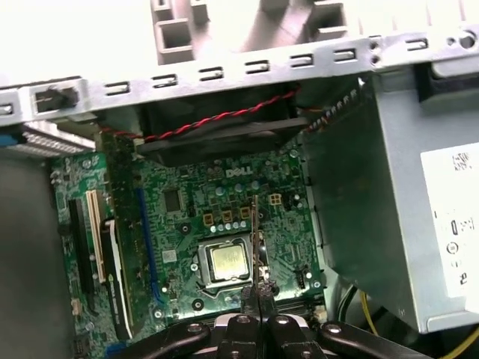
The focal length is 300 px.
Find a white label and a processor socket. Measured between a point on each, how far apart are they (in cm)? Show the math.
White label: at (449, 224), depth ≈ 15.7 cm
Processor socket: at (229, 262), depth ≈ 28.6 cm
Gap in the image plane ≈ 13.3 cm
Depth gap = 28.6 - 15.7 = 12.9 cm
Distance = sqrt(gap in the image plane^2 + depth gap^2) = sqrt(13.3^2 + 12.9^2) = 18.5 cm
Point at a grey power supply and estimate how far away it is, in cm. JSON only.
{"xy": [389, 188], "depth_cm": 16.1}
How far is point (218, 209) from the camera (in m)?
0.293
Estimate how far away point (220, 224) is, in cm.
29.2
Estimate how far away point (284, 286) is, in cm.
29.3
